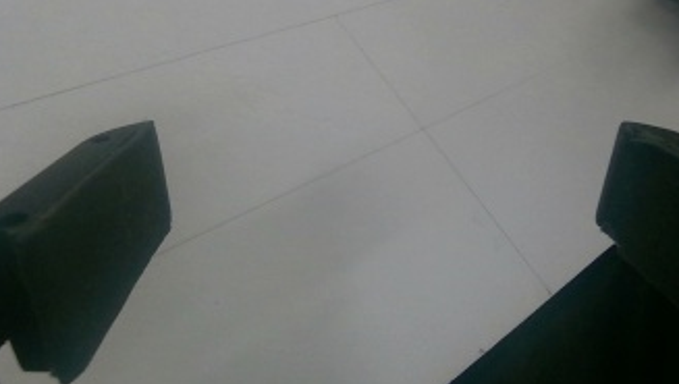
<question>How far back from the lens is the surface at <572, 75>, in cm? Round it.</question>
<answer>30 centimeters, roughly.</answer>
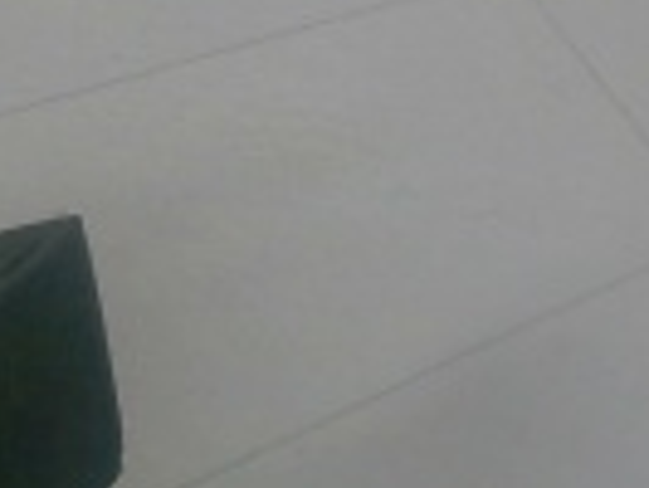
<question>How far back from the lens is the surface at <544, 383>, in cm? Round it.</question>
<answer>21 centimeters, roughly.</answer>
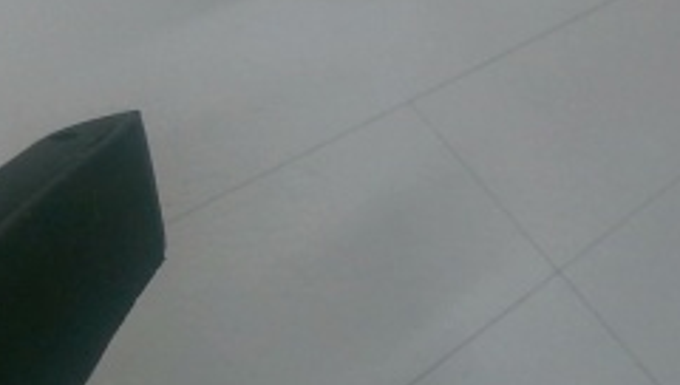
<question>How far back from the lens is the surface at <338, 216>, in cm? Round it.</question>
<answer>23 centimeters, roughly.</answer>
